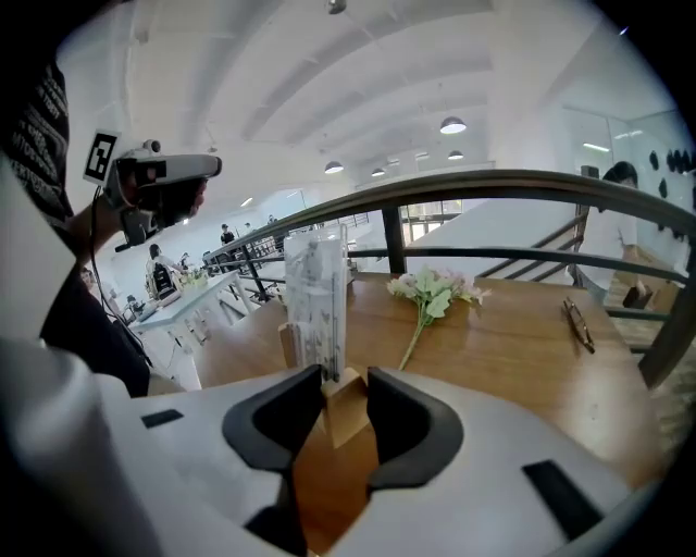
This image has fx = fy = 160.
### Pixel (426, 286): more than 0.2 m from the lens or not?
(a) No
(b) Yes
b

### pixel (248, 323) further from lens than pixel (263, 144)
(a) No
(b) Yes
a

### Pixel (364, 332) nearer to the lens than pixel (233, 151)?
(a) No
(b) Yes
b

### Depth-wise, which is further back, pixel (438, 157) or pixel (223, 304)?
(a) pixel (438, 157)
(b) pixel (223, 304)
a

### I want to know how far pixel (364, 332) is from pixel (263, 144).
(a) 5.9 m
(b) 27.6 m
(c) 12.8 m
a

